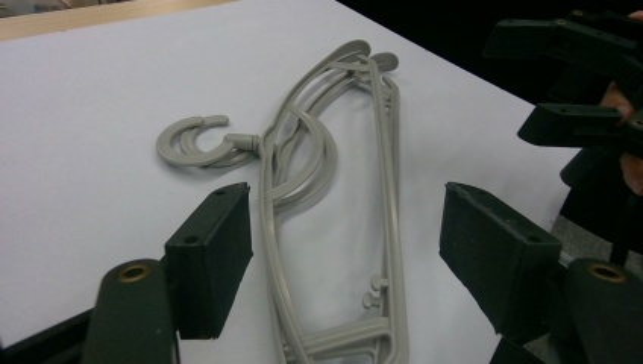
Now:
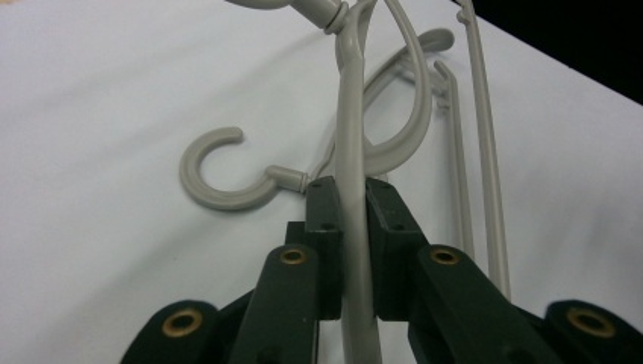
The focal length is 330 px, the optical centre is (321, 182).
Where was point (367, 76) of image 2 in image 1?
[330, 88]
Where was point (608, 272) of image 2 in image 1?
hidden
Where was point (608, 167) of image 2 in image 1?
[522, 160]
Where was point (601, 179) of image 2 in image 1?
[514, 168]
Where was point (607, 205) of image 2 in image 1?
[516, 185]
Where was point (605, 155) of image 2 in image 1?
[521, 152]
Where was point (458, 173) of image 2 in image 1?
[394, 155]
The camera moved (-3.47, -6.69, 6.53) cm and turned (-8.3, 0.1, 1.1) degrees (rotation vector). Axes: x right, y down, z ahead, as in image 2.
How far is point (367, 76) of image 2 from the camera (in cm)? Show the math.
Same point in image 1: (330, 88)
Lens distortion: small
Without the rotation = (330, 88) rotated by (8.3, -0.1, -1.1) degrees = (328, 34)
Shift in y = 34 - 76 = -42 px
Pixels from centre = 34 - 182 = -148 px
Depth = (focal length * move down - pixels from centre * move ahead) / shift = (330 * (-6.69) - (-148) * 6.53) / (-42) = (-2207.7 - (-966.44)) / (-42) = -1241.26 / (-42) = 29.6 cm
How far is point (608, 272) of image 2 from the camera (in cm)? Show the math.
Same point in image 1: hidden, so can't triangulate
Depth by eye: about 22.7 cm
